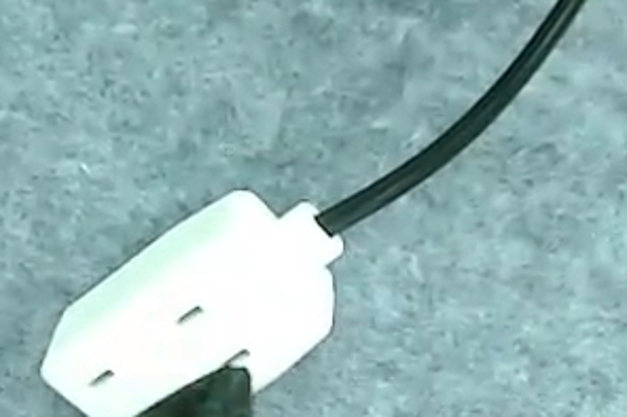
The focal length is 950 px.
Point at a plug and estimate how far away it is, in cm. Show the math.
Position in the image: (231, 288)
Opposite edges: (83, 409), (321, 229)
Size in the image = sqrt((321 - 83)**2 + (409 - 229)**2) = 298 px
Physical size ~ 5.5 cm
Depth = focal length * physical size / size in the image = 950 * 5.5 / 298 = 17.5 cm
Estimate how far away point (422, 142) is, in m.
0.174
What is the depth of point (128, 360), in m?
0.169
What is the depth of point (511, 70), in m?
0.150
